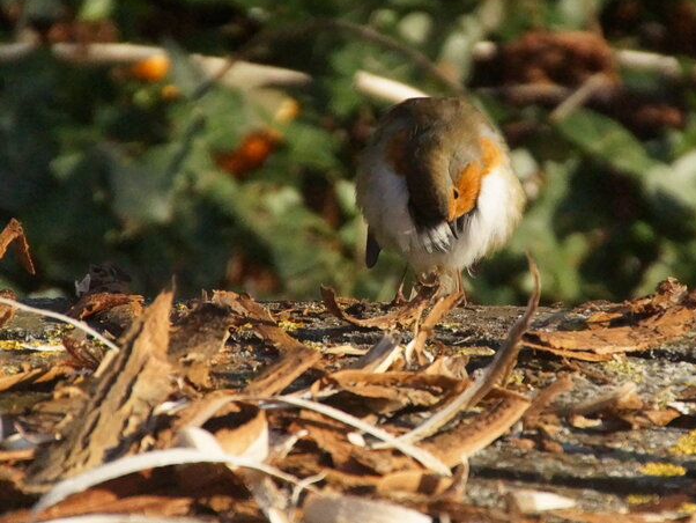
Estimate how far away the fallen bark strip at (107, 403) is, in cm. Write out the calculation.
Edge pixels: (174, 291), (36, 490)
True span ≈ 7.9 cm
Span in the image = √((174 − 36)² + (490 − 291)²) = 242 px
Focal length ≈ 13920 px
Distance from the camera = focal length × true span / span in the image = 13920 × 7.9 / 242 = 454.4 cm
